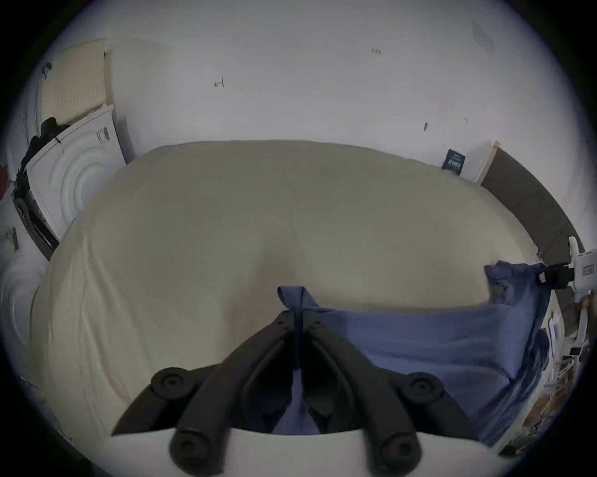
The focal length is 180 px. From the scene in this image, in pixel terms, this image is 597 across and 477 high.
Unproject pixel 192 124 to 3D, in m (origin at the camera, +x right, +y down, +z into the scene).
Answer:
(-0.504, -0.545, 0.614)

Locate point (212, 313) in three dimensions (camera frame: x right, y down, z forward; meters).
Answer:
(-0.106, 0.091, 0.188)

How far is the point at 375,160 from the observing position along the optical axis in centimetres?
58.3

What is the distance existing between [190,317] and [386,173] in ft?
2.04

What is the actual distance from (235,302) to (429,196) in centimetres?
57.5

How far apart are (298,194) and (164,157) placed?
2.038 feet

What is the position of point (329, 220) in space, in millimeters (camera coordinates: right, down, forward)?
(55, -33, 315)

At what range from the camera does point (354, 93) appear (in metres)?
0.54

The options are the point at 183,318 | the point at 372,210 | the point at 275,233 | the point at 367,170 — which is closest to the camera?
the point at 183,318

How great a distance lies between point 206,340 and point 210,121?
0.85 metres

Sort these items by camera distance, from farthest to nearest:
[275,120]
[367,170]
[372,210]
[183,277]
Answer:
1. [275,120]
2. [367,170]
3. [372,210]
4. [183,277]

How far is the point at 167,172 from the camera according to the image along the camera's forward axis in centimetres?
43.3

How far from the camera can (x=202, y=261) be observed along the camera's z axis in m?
0.24

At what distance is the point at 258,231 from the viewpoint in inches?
11.25

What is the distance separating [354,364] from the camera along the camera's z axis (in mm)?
57

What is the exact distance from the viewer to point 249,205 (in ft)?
1.08

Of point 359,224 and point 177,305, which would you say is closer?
point 177,305

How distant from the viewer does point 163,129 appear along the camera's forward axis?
60.0cm

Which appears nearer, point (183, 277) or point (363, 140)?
point (183, 277)

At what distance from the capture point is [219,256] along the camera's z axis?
245 mm

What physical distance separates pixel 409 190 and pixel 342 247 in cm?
34.6

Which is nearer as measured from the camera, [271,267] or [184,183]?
[271,267]

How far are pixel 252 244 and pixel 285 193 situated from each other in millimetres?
154
